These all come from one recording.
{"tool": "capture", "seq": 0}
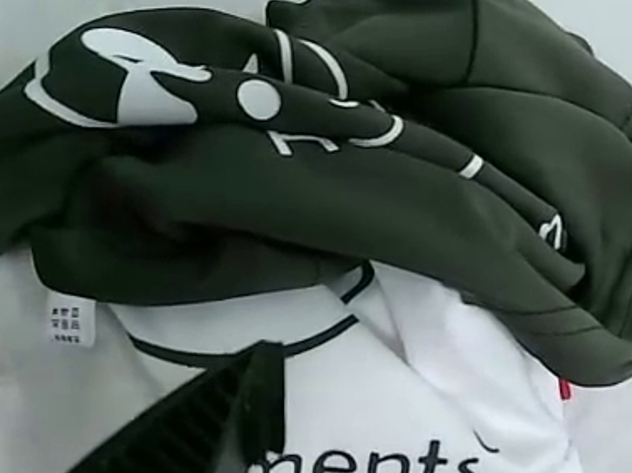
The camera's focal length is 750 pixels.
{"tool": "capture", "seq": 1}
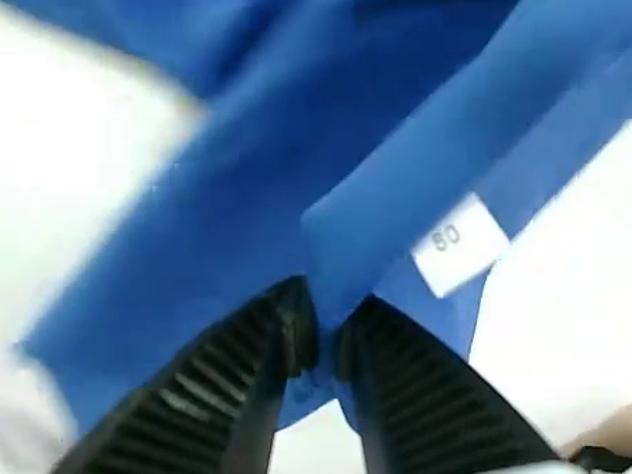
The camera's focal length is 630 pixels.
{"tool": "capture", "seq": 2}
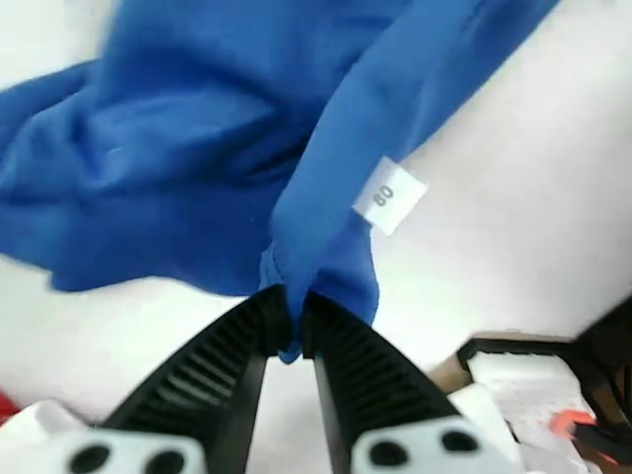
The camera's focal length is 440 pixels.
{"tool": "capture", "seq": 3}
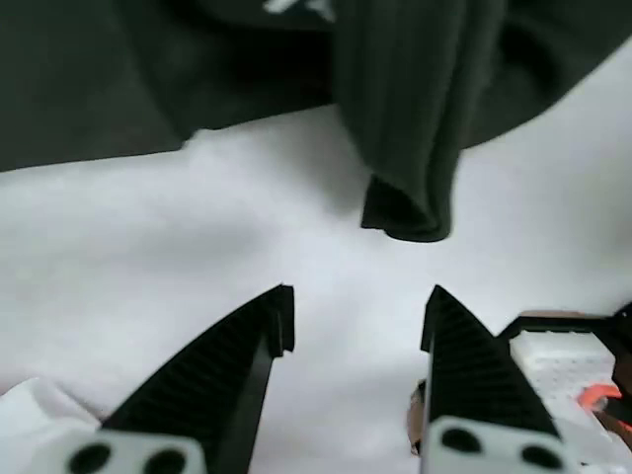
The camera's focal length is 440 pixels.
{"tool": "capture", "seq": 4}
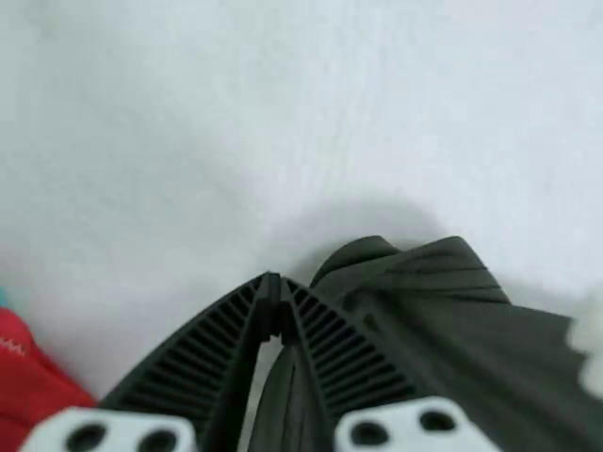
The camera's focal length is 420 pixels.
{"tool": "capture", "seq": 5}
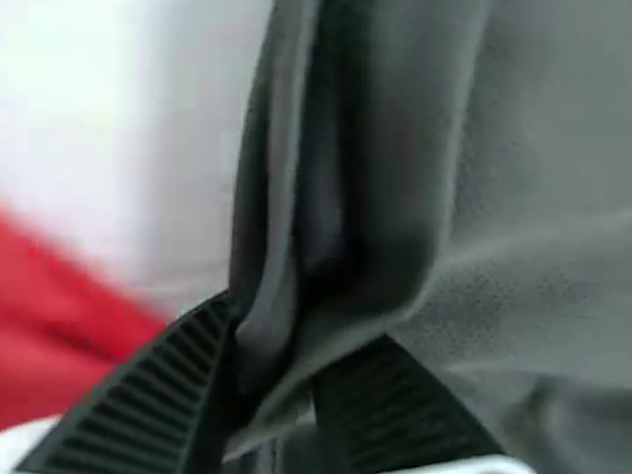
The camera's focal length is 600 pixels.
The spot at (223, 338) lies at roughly 10.7 cm from the camera.
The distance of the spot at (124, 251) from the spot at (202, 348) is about 2.5 cm.
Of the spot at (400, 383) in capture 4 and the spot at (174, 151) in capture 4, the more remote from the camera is the spot at (174, 151) in capture 4.
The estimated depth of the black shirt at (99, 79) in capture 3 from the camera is 13.0 cm.
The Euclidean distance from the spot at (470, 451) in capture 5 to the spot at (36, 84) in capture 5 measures 8.6 cm.
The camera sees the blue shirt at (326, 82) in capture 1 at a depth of 16.1 cm.
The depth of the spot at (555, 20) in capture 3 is 14.2 cm.
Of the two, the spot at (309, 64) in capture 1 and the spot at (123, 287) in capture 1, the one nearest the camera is the spot at (309, 64) in capture 1.
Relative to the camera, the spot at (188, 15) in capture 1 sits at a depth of 15.9 cm.
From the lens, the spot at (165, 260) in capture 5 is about 11.4 cm away.
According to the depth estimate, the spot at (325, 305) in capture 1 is 13.1 cm from the camera.
